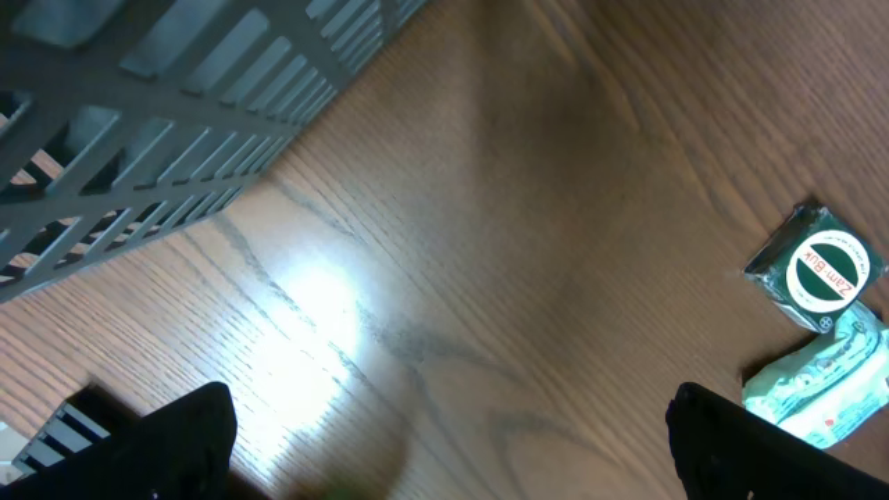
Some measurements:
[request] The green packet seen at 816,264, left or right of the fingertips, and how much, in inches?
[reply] 10 inches right
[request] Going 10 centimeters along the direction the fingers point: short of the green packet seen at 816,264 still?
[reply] yes
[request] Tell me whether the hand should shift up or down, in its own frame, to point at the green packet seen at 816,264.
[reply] down
